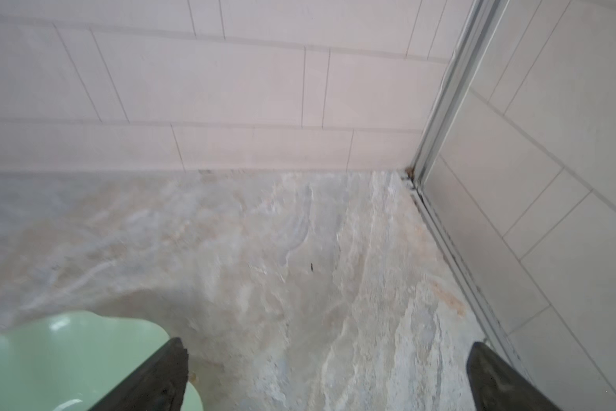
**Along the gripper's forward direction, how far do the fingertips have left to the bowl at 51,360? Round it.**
3 inches

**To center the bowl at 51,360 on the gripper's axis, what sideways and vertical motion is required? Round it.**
9 inches left and 5 inches down

